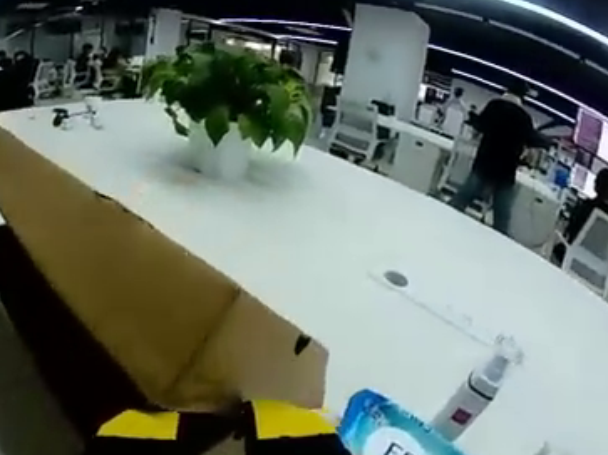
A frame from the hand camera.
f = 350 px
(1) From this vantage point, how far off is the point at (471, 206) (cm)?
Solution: 268.7
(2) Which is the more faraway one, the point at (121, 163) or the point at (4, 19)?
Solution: point at (4, 19)
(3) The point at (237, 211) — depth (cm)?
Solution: 60.9
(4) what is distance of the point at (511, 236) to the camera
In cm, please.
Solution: 253.6
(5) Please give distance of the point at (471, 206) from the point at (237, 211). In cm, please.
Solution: 257.7
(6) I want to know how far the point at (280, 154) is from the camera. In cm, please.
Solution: 105.0
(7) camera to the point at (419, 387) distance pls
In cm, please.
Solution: 33.4
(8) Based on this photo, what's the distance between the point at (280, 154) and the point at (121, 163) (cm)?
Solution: 48.2
